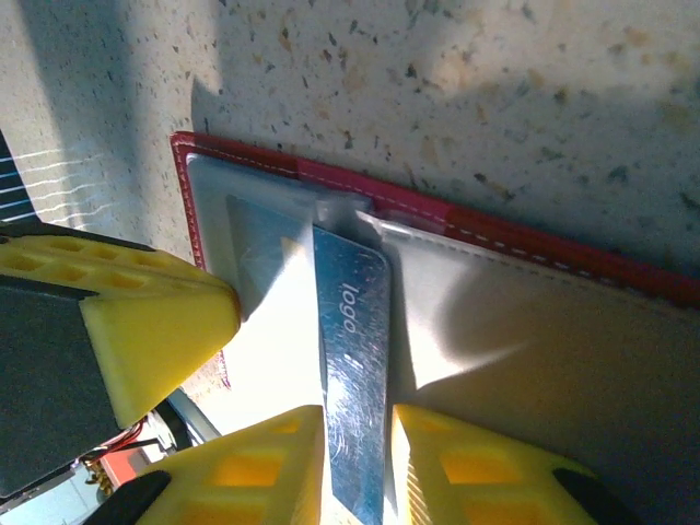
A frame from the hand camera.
For the spot at pixel (499, 132) versus the spot at pixel (131, 208), the deeper object is the spot at pixel (131, 208).
In camera coordinates, the spot at pixel (16, 280) has a depth of 9.4 cm.
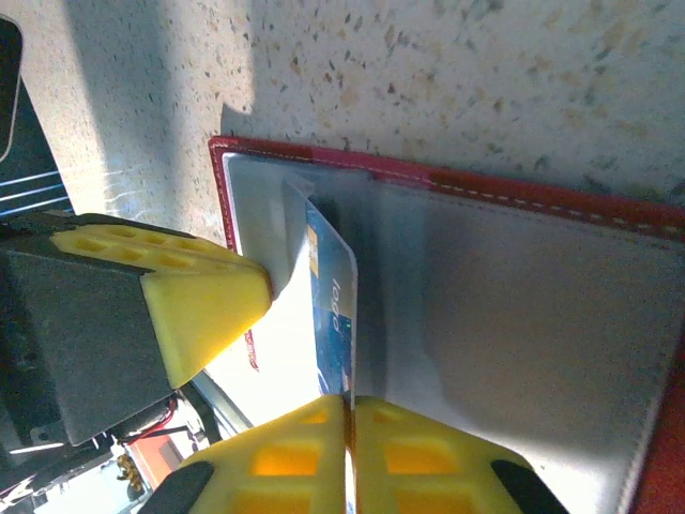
For the spot at pixel (416, 368) versus the spot at pixel (659, 425), the deeper object is the spot at pixel (416, 368).
In camera coordinates, the spot at pixel (233, 332) has a depth of 13.0 cm.
